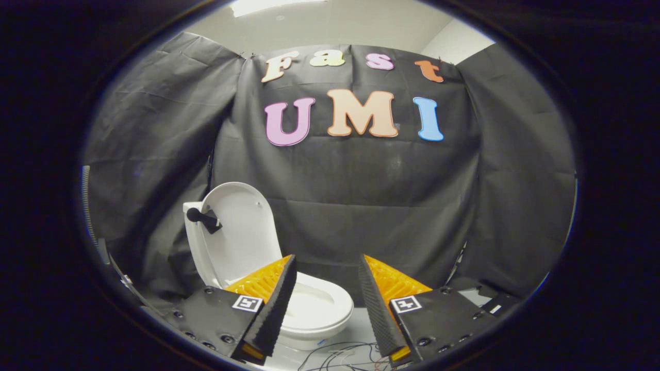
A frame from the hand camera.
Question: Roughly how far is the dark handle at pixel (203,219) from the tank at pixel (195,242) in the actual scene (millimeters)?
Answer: It's about 105 millimeters.

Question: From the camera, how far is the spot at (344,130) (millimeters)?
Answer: Maybe 762 millimeters.

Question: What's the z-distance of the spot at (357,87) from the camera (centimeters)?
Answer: About 71.7 centimeters from the camera.

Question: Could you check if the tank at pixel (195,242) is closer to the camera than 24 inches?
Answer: Yes

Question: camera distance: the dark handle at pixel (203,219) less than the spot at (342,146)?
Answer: Yes

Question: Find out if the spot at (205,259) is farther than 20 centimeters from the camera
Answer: Yes

